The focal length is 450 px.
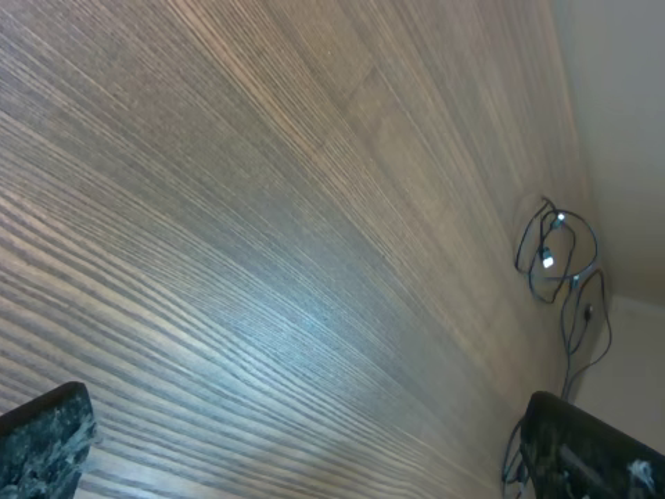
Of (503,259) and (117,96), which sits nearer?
(117,96)

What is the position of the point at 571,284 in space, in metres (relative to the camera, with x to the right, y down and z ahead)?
(0.419, 0.062, 0.804)

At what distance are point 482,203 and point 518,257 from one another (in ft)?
0.481

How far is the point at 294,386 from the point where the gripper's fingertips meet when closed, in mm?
262

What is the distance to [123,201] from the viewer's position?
0.745 feet

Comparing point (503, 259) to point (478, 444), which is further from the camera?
point (478, 444)

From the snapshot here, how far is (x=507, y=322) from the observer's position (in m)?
0.629

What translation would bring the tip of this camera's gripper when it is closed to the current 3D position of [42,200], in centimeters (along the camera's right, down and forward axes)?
(-12.9, -5.7, 10.5)

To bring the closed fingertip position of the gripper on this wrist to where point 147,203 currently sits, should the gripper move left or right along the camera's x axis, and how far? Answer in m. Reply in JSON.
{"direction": "left", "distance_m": 0.094}

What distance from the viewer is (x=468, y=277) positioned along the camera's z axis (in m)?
0.517

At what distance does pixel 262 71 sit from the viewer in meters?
0.271

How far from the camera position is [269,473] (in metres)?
0.346

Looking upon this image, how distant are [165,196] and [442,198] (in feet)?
0.935

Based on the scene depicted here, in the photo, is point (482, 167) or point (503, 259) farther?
point (503, 259)

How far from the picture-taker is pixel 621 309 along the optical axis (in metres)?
1.042

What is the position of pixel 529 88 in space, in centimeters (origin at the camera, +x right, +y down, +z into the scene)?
(23.0, -18.9, 53.3)

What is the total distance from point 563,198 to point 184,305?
0.617 meters

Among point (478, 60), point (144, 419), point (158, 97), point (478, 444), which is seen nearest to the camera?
point (158, 97)

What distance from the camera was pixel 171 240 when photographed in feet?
0.818

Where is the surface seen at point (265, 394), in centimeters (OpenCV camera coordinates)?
(-4.9, 10.6, 32.5)

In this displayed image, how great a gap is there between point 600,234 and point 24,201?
93.9 cm

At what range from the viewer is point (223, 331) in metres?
0.288

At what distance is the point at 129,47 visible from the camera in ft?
0.704

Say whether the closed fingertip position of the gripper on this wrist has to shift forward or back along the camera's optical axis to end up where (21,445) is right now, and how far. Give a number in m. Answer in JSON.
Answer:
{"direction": "back", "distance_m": 0.025}

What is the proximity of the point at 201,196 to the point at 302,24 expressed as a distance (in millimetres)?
129

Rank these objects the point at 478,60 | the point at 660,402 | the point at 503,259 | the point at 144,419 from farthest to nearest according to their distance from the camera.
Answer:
the point at 660,402 → the point at 503,259 → the point at 478,60 → the point at 144,419

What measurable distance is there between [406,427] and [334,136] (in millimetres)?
325
